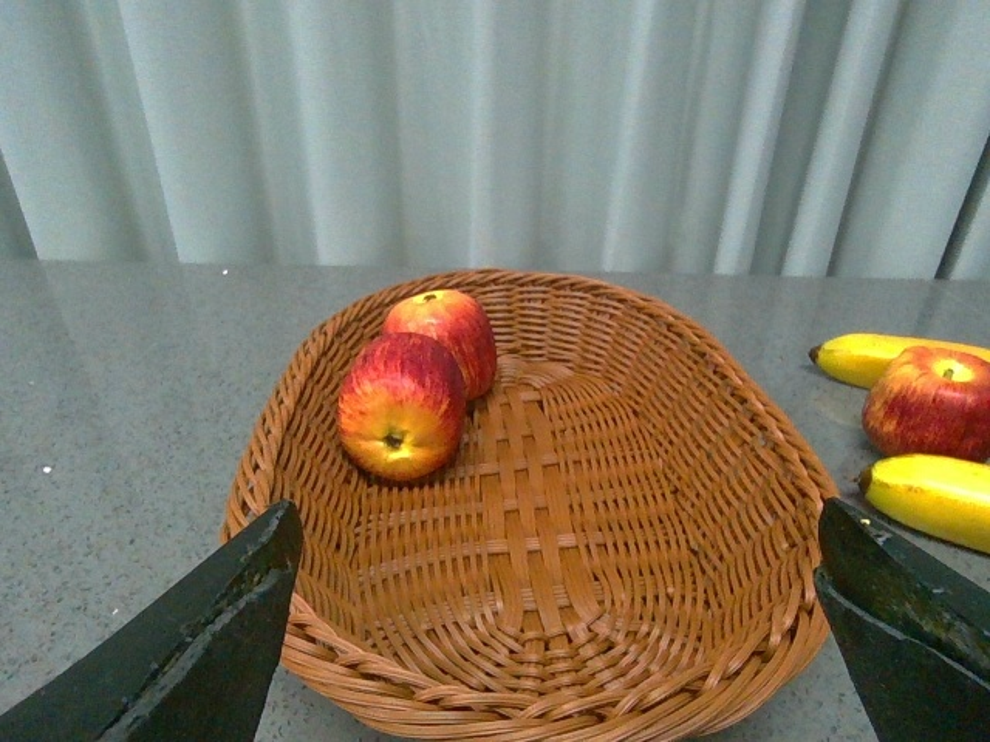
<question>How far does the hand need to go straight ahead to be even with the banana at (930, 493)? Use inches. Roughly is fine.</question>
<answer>6 inches</answer>
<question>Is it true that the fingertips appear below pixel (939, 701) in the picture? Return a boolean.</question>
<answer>False</answer>
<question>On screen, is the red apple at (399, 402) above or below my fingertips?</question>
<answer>Above</answer>
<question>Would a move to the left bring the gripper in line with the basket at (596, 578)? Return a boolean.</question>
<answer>False</answer>
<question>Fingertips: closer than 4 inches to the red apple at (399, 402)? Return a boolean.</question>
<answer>False</answer>
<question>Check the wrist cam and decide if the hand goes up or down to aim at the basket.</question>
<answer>Down</answer>
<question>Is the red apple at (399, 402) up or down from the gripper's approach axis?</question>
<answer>Down</answer>
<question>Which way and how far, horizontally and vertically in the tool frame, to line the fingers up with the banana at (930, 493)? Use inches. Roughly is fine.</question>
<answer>Right: 8 inches / down: 5 inches</answer>
